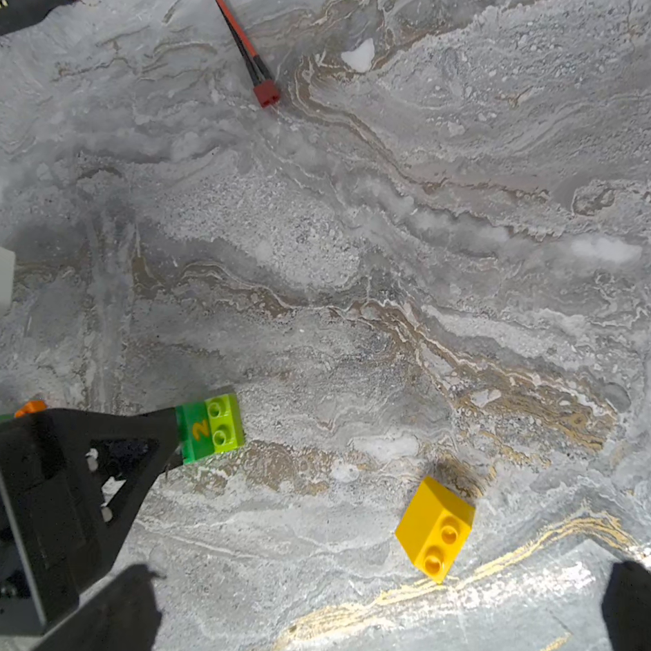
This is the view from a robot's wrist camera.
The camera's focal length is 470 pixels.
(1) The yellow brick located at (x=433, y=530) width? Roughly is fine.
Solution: 4 cm.
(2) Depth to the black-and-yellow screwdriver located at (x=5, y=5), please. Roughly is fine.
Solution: 34 cm.
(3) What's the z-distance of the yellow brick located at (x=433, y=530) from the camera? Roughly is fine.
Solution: 23 cm.
